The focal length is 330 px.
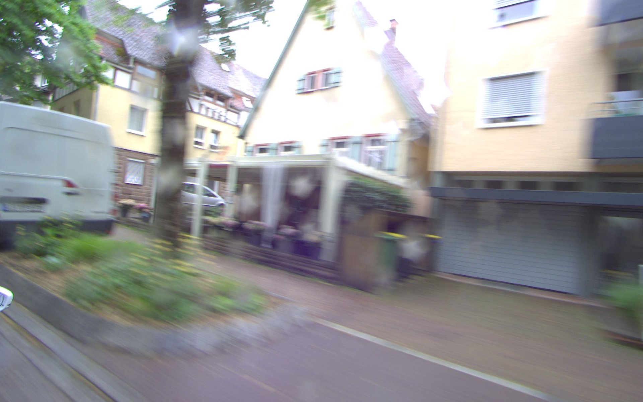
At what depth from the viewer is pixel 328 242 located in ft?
22.5

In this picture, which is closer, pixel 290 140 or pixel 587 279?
pixel 587 279

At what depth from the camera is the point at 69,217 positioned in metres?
5.89

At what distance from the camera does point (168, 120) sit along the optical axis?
435 cm

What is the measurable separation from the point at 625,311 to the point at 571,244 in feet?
12.9

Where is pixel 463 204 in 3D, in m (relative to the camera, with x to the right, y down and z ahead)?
(4.15, -0.15, 9.74)

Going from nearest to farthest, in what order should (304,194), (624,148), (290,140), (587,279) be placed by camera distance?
(624,148) < (587,279) < (304,194) < (290,140)

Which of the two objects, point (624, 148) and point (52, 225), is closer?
point (52, 225)

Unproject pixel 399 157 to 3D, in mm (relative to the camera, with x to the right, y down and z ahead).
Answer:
(2502, -1654, 10769)

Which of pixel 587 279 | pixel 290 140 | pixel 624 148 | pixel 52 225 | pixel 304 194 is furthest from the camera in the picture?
pixel 290 140

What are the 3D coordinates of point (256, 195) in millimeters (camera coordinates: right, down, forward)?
(-2984, -607, 14713)

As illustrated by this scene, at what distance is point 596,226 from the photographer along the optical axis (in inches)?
310

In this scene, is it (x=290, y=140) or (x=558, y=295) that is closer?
(x=558, y=295)

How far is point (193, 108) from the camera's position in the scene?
4.69 metres

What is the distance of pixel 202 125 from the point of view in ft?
65.4

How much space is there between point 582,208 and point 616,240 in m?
1.21

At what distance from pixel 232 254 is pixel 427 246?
16.2 feet

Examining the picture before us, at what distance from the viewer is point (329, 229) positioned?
7069mm

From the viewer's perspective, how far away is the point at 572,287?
8.24 metres

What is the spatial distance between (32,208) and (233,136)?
17.0 m

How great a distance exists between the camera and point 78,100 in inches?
669

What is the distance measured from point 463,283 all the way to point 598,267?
10.3ft

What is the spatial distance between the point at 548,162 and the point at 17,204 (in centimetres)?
1125
